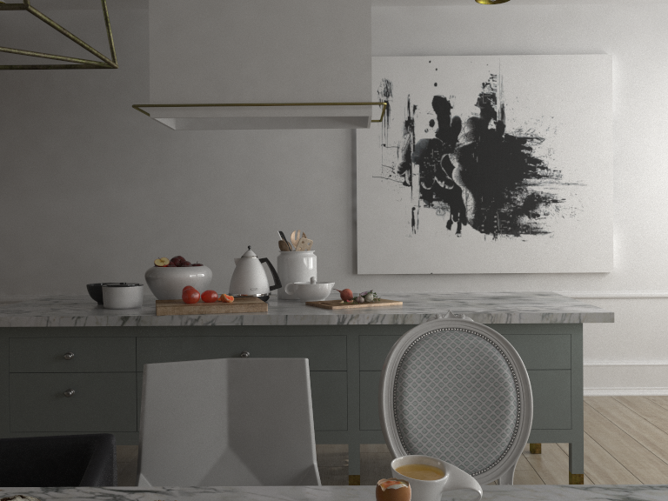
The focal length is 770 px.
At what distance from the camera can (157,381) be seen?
1.71 m

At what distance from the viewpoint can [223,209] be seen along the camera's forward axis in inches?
186

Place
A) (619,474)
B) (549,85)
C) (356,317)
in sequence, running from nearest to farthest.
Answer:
1. (356,317)
2. (619,474)
3. (549,85)

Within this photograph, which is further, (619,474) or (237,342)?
(619,474)

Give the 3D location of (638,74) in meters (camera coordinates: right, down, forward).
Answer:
(1.85, -1.07, 4.63)

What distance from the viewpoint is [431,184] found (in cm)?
464

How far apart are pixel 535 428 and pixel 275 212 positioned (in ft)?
7.67

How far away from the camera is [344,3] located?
10.1 feet

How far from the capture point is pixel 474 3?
461 centimetres

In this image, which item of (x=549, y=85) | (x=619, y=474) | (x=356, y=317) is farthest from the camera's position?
(x=549, y=85)

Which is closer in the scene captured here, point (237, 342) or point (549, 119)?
point (237, 342)

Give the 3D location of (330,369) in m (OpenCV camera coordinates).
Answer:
(-0.01, 0.44, 2.86)

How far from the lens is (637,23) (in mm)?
4623

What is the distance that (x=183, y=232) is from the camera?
473 centimetres

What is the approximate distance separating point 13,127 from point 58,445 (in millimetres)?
3565

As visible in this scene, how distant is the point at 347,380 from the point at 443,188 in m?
2.07

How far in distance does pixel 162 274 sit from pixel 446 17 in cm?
257

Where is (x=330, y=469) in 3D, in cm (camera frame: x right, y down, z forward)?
(-1, 93, 332)

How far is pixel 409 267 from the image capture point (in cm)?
466

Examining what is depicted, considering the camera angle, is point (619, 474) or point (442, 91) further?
point (442, 91)

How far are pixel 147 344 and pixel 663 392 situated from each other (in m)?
3.25

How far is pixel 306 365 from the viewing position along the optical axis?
176 centimetres

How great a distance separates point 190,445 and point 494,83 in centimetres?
349
